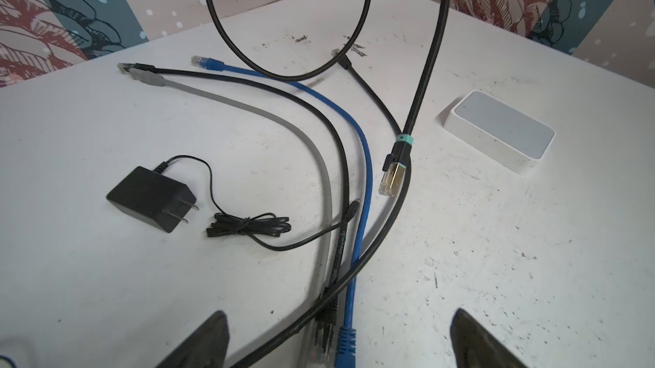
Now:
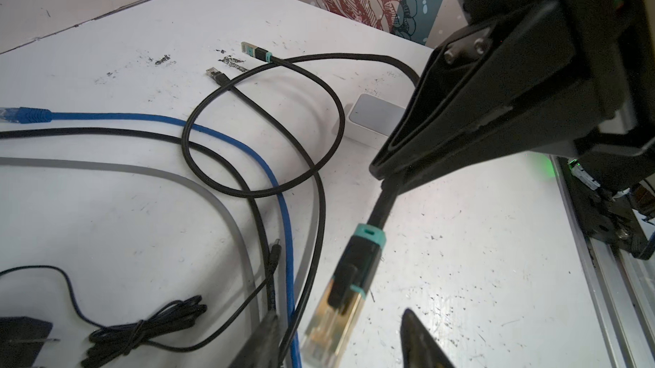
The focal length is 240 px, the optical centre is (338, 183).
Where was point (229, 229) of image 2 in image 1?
[321, 178]
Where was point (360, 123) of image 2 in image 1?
[466, 117]
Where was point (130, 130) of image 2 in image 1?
[268, 86]
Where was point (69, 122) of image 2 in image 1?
[233, 73]
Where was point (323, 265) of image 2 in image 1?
[392, 235]
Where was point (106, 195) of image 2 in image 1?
[243, 127]
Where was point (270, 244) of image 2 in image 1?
[351, 199]
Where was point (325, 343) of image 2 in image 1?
moved
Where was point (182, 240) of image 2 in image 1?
[285, 174]
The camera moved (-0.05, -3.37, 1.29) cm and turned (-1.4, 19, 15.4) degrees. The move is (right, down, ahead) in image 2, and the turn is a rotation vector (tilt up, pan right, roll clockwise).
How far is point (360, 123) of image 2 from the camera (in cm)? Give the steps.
In image 1: (466, 117)
Lens distortion: small
With the camera's turn undone = (466, 117) rotated by (1.4, -19, -15.4) degrees = (358, 99)
Shift in y = 99 − 123 = -24 px
Pixels from centre = 99 − 183 = -84 px
Depth = (focal length × move down − pixels from centre × move ahead) / shift = (240 × (-3.37) − (-84) × 1.29) / (-24) = (-808.8 − (-108.36)) / (-24) = -700.44 / (-24) = 29.2 cm
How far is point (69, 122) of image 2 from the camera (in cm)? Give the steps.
In image 1: (233, 73)
Lens distortion: small, but non-square pixels can throw off triangulation
Estimated depth ≈ 25.0 cm
